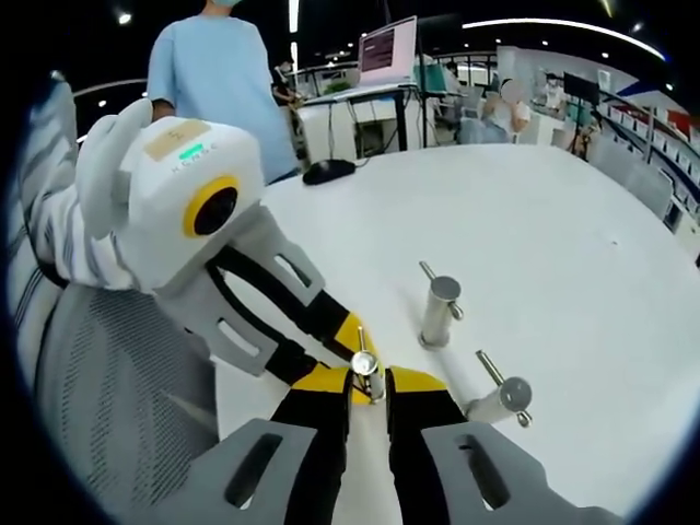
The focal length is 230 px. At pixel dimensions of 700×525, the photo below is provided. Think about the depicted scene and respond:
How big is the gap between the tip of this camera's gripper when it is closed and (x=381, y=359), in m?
0.048

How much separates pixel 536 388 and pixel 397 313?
5.58 inches

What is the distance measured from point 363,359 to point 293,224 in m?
0.265

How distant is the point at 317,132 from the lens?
1.744m

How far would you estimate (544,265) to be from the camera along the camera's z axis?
0.211 metres

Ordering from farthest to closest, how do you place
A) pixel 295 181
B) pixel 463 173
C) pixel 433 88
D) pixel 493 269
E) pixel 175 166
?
pixel 433 88 → pixel 295 181 → pixel 463 173 → pixel 493 269 → pixel 175 166

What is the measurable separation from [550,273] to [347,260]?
0.788 ft

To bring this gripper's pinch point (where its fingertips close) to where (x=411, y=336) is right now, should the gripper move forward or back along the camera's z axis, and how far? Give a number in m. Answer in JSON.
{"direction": "forward", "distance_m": 0.056}

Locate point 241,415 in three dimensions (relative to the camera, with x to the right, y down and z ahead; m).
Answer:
(-0.098, 0.121, 0.141)

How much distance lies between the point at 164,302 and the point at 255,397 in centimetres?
11.5

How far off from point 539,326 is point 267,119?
76.2cm

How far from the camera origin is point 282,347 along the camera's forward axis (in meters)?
0.109

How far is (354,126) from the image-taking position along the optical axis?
1675mm

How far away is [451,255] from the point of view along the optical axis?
24.4cm

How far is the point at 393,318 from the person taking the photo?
0.645ft

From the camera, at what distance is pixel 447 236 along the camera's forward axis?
266 millimetres

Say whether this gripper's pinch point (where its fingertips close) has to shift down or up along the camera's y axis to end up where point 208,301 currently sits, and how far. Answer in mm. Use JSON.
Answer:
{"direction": "up", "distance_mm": 44}

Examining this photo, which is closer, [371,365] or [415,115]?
[371,365]

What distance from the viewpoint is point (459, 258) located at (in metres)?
0.238

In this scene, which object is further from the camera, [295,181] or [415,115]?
[415,115]

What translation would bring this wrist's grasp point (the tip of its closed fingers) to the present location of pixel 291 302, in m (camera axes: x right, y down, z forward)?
(-0.044, -0.042, 0.000)

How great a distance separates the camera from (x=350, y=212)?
331mm

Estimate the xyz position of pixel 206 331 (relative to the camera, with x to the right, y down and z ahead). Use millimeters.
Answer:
(-76, 32, 92)

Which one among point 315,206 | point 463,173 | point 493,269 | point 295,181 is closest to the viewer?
point 493,269

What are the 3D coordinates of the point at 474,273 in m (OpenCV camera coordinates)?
(0.116, 0.008, 0.219)

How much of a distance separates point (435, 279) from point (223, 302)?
122 mm

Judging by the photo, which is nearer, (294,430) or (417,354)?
(294,430)
